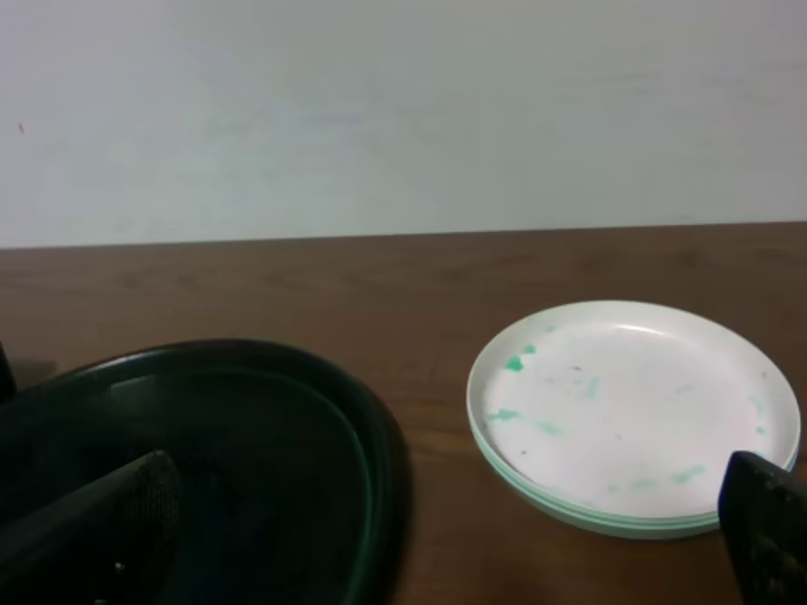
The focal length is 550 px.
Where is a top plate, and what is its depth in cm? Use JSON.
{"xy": [632, 412], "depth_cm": 32.8}
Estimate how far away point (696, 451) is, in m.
0.297
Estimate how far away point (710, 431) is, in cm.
30.7
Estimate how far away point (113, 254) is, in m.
0.694
